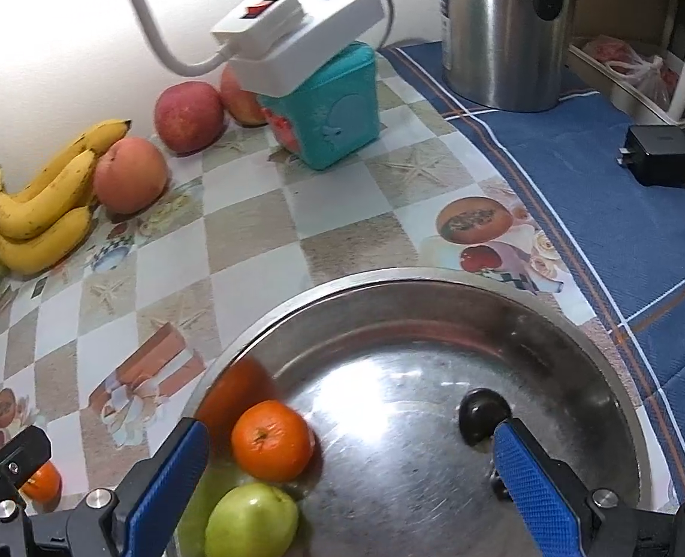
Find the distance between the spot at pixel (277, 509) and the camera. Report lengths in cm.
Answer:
approx. 13.8 cm
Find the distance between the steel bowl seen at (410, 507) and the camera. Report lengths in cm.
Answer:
approx. 15.3 cm
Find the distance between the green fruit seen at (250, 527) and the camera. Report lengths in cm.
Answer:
approx. 13.0 cm
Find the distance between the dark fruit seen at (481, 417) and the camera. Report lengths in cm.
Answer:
approx. 15.3 cm
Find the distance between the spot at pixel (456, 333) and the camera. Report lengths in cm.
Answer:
approx. 18.6 cm
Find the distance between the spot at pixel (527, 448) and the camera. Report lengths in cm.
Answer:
approx. 8.4 cm
